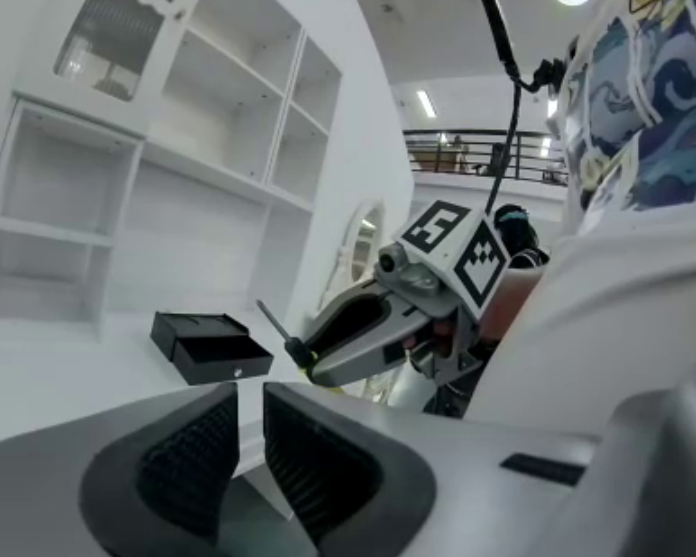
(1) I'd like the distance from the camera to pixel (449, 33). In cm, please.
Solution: 293.2 cm
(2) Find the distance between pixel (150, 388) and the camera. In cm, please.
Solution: 40.9 cm
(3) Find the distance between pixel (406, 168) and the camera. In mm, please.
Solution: 2390 mm
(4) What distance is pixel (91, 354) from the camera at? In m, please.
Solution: 0.392 m
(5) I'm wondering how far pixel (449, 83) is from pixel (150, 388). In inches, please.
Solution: 185.1 in
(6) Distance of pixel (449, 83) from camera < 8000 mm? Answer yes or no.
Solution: Yes
